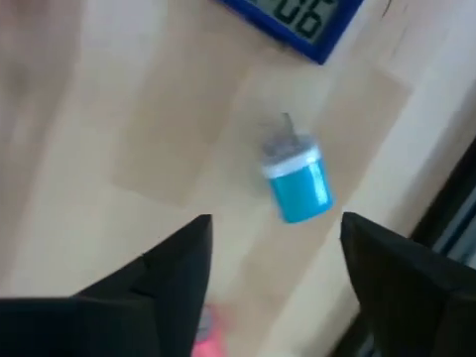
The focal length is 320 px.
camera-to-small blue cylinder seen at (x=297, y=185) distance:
0.162 meters.
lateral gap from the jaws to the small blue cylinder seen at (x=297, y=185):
Right by 0.011 meters.
